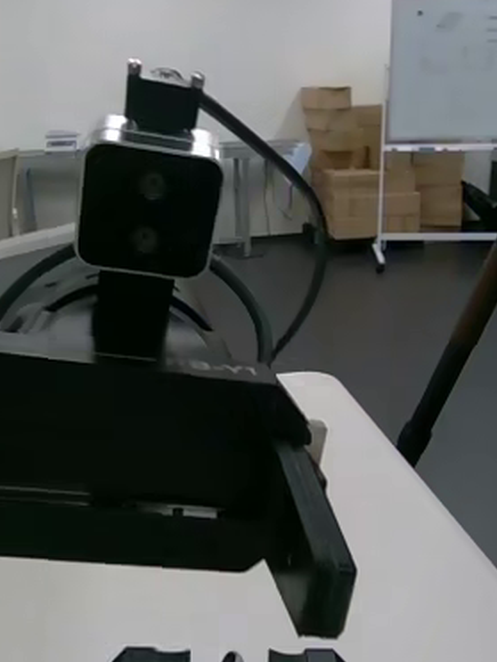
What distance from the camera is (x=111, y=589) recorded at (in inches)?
25.92

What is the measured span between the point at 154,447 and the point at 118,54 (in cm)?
482.7

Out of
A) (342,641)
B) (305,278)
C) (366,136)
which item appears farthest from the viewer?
(366,136)

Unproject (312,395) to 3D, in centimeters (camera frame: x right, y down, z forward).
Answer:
(9.8, 9.9, 107.6)

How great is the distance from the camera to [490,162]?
4.966 metres

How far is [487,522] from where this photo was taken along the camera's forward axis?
210.1cm

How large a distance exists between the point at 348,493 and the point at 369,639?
0.767 feet

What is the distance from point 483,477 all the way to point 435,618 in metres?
1.835

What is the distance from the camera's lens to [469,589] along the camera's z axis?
0.651 m

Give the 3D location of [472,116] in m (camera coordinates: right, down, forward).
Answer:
(1.370, -1.313, 4.284)

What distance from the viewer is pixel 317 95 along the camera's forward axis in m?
4.693

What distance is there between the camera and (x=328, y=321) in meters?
3.744

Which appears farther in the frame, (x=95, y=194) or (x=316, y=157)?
(x=316, y=157)

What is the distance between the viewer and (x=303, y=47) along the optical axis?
4766 millimetres

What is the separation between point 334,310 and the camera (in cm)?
390.6

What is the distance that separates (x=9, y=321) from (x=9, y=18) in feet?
15.819

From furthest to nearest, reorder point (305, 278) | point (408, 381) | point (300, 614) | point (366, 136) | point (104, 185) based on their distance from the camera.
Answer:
point (366, 136) > point (305, 278) > point (408, 381) > point (104, 185) > point (300, 614)

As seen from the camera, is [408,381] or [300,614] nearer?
[300,614]

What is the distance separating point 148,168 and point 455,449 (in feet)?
8.154

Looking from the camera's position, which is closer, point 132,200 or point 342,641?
point 132,200

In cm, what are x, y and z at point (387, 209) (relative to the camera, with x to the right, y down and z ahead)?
(92.6, -81.6, 469.5)

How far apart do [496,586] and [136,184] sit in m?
0.594

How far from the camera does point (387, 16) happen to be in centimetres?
481.3
